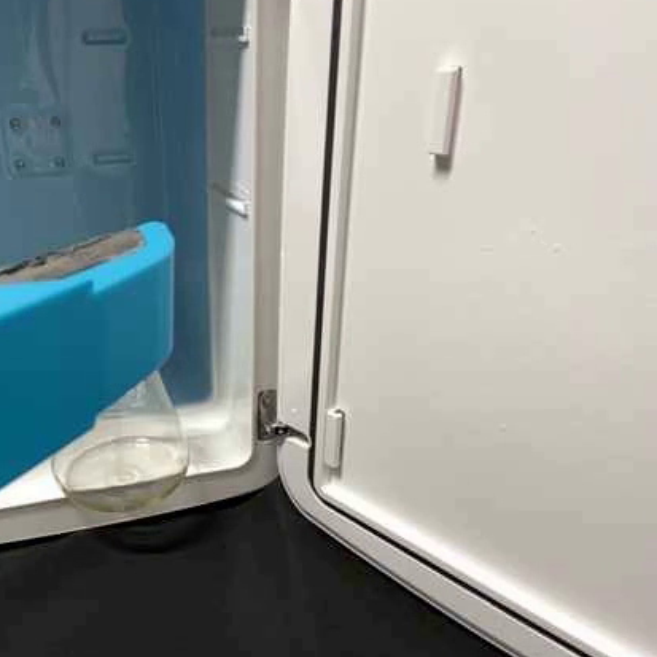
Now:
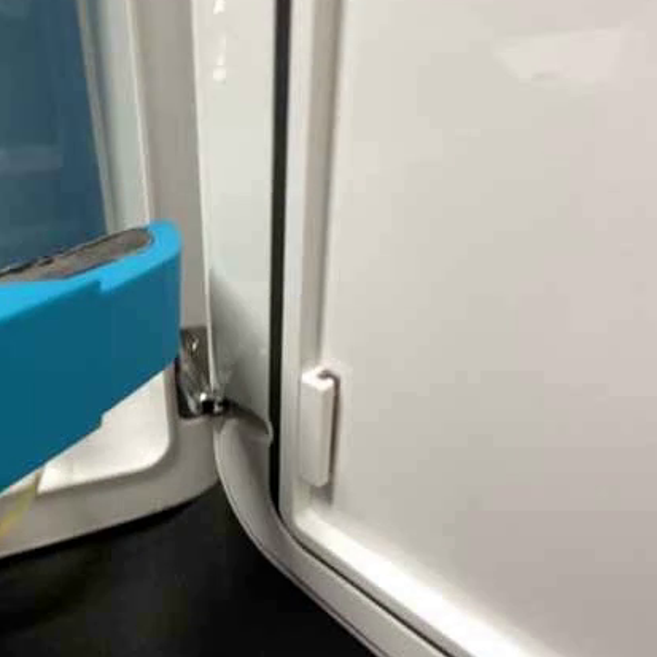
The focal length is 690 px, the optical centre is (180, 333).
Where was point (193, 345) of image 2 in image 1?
[268, 400]
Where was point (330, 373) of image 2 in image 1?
[340, 410]
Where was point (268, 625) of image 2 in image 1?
[307, 547]
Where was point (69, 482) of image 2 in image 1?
[197, 473]
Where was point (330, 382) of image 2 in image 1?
[340, 414]
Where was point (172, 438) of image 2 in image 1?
[253, 451]
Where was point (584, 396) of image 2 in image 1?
[439, 414]
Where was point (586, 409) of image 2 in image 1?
[440, 419]
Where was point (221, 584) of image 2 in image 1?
[281, 529]
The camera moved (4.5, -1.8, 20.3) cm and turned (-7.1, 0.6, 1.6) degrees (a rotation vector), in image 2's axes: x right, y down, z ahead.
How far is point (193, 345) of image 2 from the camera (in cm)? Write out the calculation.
In image 1: (268, 400)
Lens distortion: small
Without the rotation = (268, 400) rotated by (7.1, -0.6, -1.6) degrees = (261, 312)
Parallax in x = 261 - 193 = 68 px
Pixels from centre = 261 - 180 = 81 px
Depth = (focal length * move right - pixels from centre * move ahead) / parallax = (690 * 4.5 - 81 * 20.3) / 68 = (3105 - 1644.3) / 68 = 1460.7 / 68 = 21.5 cm
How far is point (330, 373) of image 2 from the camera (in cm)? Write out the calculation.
In image 1: (340, 410)
Lens distortion: small
Without the rotation = (340, 410) rotated by (7.1, -0.6, -1.6) degrees = (332, 320)
Parallax in y = 320 - 373 = -53 px
Pixels from centre = 320 - 333 = -13 px
Depth = (focal length * move down - pixels from centre * move ahead) / parallax = (690 * (-1.8) - (-13) * 20.3) / (-53) = (-1242 - (-263.9)) / (-53) = -978.1 / (-53) = 18.5 cm
